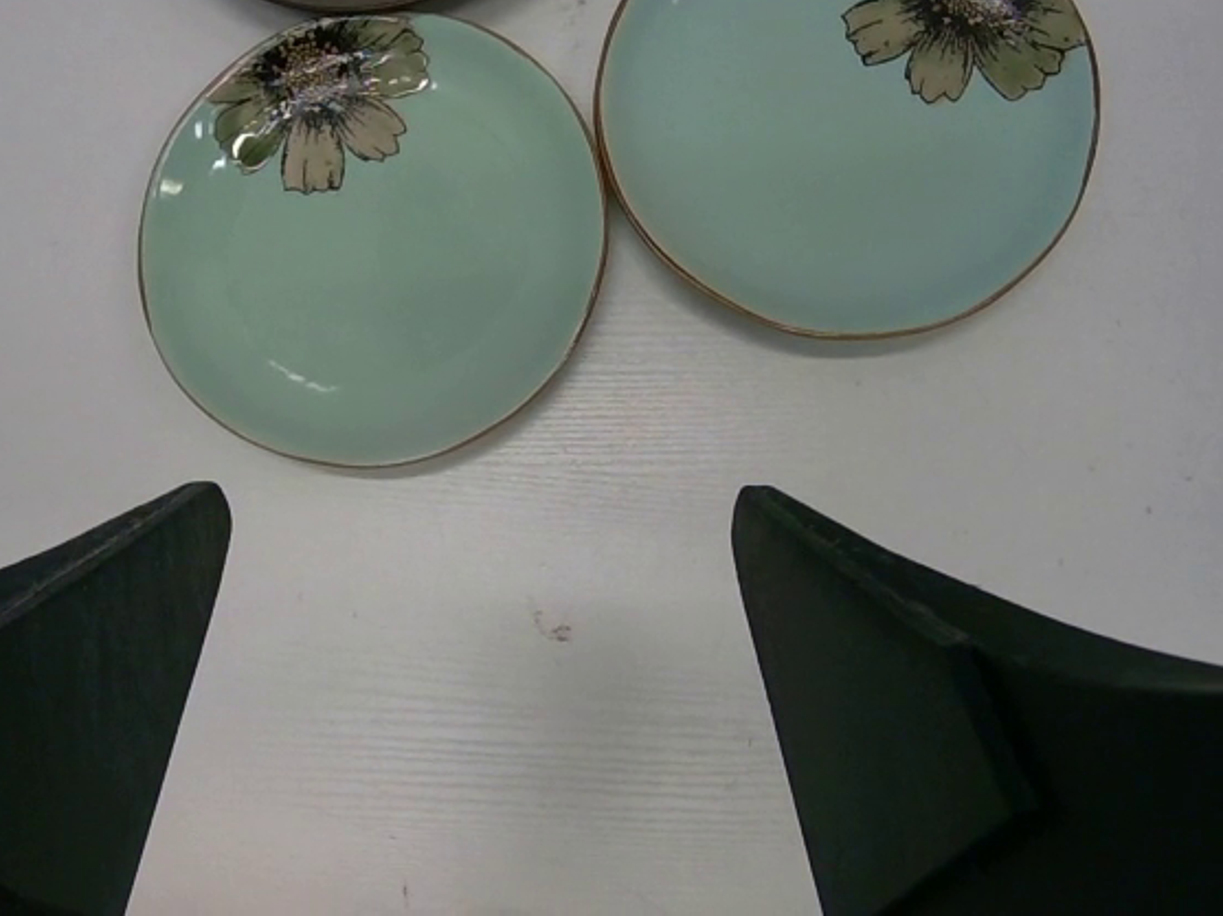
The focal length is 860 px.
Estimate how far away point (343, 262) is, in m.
0.37
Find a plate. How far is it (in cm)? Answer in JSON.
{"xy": [844, 113], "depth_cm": 35.8}
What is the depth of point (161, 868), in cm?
34.4
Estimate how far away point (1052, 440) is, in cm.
33.3
